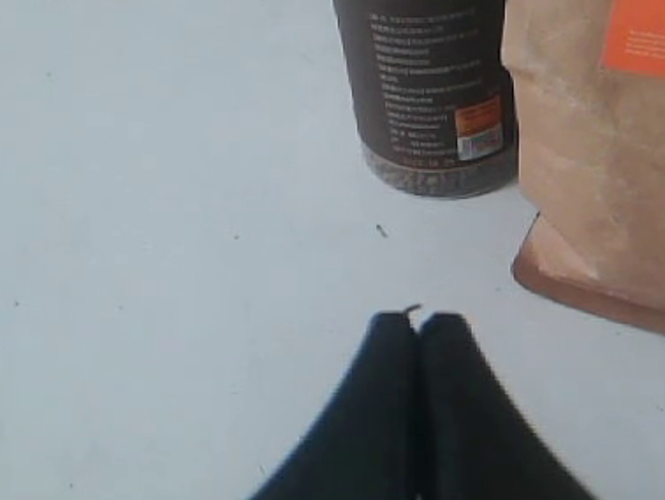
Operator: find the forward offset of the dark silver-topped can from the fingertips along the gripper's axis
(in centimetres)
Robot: about 16.8 centimeters
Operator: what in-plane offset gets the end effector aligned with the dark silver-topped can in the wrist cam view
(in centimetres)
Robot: right by 0.3 centimeters, then up by 1.7 centimeters
